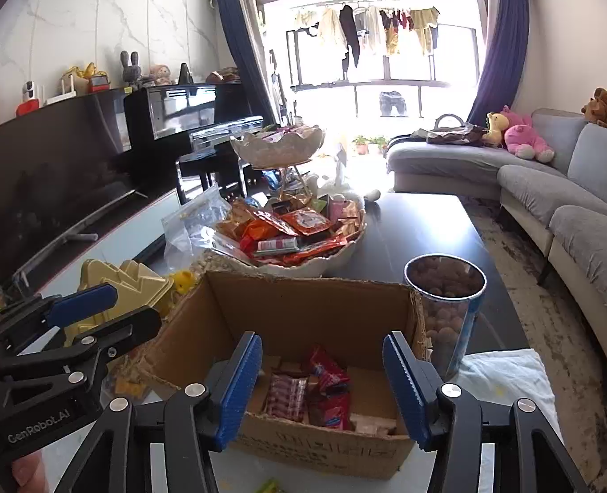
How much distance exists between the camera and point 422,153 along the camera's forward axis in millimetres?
1559

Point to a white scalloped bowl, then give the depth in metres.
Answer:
[319,268], 0.395 metres

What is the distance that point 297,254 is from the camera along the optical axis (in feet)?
1.400

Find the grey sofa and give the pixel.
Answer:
(585, 233)

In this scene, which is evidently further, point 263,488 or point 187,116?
point 187,116

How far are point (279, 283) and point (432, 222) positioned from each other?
57.6cm

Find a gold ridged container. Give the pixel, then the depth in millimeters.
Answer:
(123,277), 330 millimeters

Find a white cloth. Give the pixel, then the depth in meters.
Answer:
(510,379), 0.249 meters

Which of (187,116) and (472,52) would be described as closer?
(187,116)

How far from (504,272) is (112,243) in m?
1.921

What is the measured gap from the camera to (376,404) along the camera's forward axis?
0.896 feet

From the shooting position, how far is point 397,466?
0.507 ft

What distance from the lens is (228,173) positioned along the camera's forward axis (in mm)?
1990

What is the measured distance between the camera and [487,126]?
6.252ft

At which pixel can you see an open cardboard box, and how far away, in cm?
(301, 304), 28.3 cm

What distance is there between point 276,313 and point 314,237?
0.206m

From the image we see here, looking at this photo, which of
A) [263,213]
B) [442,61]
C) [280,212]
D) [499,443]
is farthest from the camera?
[442,61]

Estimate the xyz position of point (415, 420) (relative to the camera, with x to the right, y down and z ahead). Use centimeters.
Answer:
(3.3, 5.3, 6.6)

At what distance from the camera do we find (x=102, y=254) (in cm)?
107.7

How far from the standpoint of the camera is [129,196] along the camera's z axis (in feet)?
5.027

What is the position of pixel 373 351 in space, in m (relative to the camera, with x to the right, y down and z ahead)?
(0.080, 0.121, 0.293)

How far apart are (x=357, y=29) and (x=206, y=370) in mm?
3354
